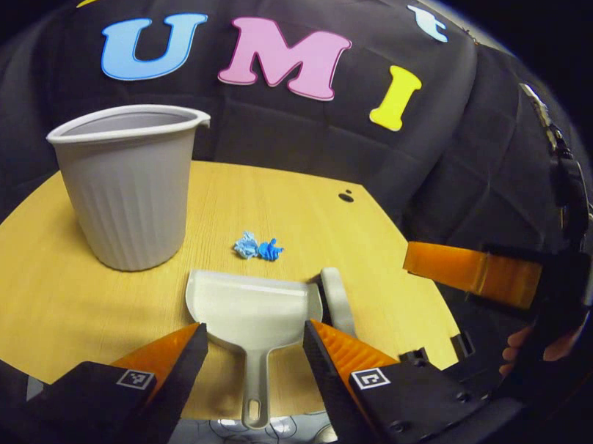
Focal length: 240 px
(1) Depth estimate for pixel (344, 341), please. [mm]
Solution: 111 mm
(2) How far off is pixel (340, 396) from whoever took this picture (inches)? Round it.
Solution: 3 in
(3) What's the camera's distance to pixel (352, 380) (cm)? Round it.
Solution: 7 cm
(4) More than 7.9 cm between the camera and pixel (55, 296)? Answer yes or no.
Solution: yes
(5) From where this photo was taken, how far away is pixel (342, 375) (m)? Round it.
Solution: 0.08 m
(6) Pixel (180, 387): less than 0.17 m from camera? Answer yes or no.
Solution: yes
